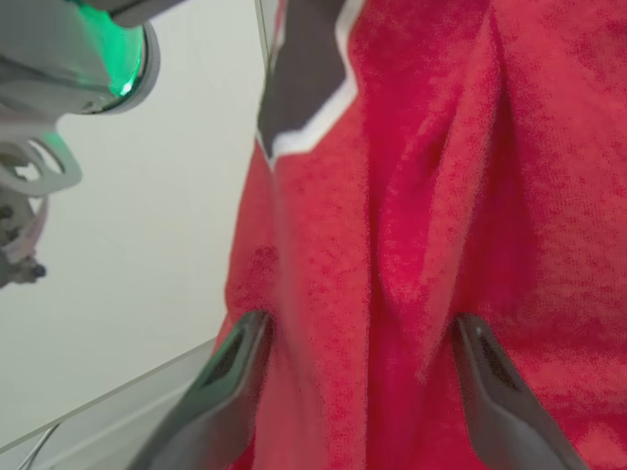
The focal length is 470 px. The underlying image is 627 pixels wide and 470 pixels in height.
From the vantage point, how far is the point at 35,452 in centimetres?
61.6

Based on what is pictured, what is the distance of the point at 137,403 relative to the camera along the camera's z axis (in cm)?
70.1

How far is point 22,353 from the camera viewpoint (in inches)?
23.54

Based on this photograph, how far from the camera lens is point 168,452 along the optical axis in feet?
0.213

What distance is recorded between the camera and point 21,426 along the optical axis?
1.984ft

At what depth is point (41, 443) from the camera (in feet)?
2.039
